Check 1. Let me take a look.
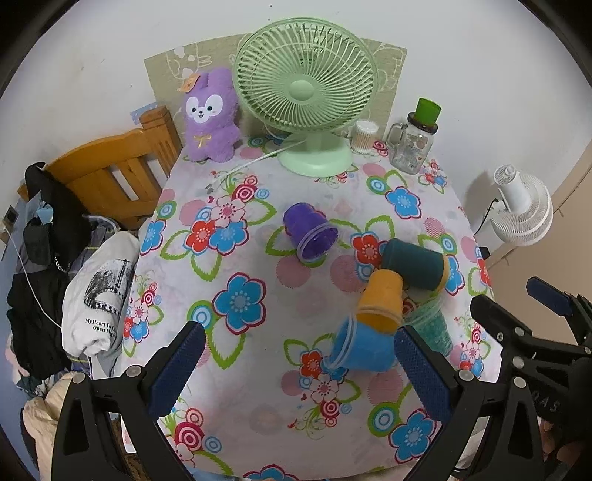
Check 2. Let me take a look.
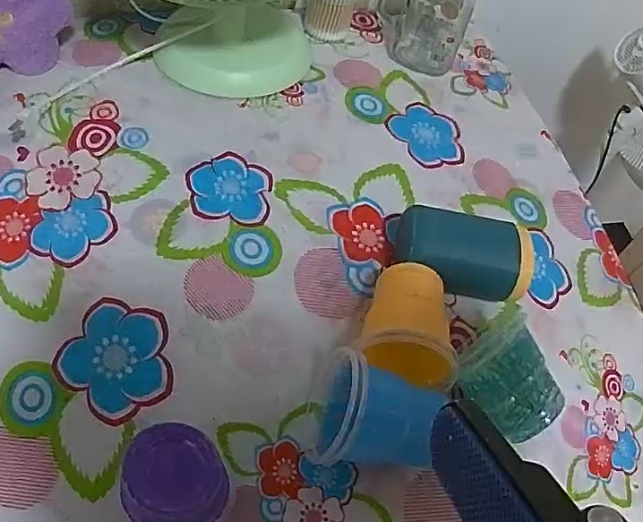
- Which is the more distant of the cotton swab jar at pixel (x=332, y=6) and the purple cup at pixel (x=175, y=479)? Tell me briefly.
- I'd go with the cotton swab jar.
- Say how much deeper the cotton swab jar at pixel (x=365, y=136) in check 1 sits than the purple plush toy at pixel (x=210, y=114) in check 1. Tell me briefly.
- Just about 77 mm.
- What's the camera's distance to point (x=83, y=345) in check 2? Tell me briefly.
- It's 367 mm away.
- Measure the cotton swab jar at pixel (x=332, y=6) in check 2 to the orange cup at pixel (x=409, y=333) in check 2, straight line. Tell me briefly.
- I'd say 408 mm.
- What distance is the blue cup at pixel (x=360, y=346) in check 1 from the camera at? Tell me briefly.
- Depth: 245 mm.
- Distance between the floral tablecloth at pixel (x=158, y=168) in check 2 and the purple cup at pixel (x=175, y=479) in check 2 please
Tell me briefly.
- Just about 293 mm.
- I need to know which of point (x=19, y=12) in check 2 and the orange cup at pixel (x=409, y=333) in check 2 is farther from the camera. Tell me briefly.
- Farther: point (x=19, y=12) in check 2
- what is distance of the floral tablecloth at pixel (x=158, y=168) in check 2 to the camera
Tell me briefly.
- It's roughly 467 mm from the lens.
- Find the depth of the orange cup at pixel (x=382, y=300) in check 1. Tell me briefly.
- About 273 mm.
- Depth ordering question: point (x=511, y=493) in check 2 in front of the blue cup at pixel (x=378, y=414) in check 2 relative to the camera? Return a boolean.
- True
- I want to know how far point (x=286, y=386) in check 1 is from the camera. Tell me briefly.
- I'd estimate 279 mm.
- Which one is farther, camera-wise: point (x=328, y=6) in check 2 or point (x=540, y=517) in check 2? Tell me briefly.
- Farther: point (x=328, y=6) in check 2
